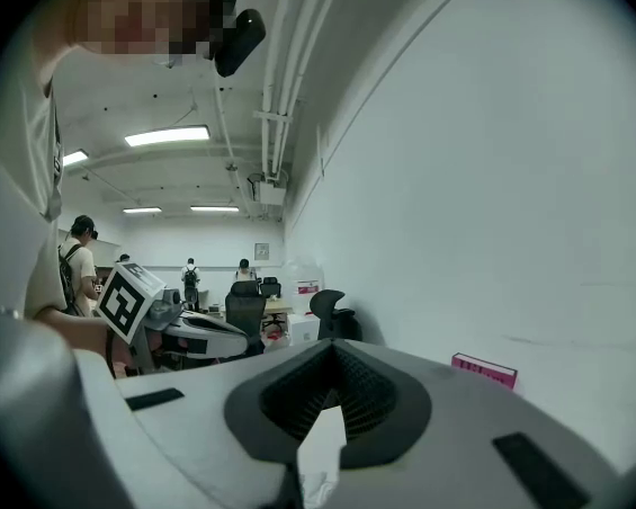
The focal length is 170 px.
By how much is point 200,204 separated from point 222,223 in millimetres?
932

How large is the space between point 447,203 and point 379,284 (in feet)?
1.40

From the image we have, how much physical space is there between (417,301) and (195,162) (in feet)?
14.64

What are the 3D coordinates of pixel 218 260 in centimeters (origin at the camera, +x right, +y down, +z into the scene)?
(-320.5, 18.2, 515.6)

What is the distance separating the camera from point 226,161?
3.14m

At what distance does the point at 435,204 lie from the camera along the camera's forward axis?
428 millimetres

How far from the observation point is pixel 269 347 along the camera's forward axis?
1.82 m

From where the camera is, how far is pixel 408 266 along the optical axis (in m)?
0.54

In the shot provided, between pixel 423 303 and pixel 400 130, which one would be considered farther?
pixel 400 130

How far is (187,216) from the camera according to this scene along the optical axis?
4905 mm

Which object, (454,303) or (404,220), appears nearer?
(454,303)

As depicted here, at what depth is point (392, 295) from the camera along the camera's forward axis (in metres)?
0.62

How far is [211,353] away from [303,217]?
233.4cm

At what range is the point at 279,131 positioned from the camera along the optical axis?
1687 mm

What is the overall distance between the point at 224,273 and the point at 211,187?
2.69 m

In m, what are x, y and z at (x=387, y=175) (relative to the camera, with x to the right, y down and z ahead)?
(0.286, -0.336, 0.642)

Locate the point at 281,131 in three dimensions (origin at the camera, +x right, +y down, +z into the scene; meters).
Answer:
(-0.429, -1.395, 1.698)

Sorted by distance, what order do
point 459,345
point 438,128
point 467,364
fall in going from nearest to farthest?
point 467,364
point 459,345
point 438,128

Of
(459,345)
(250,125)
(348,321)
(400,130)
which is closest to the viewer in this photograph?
(459,345)

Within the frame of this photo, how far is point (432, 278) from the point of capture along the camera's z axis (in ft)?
1.44

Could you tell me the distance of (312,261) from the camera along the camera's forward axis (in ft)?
5.11

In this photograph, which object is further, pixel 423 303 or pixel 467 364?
pixel 423 303

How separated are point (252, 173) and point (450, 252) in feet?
11.81
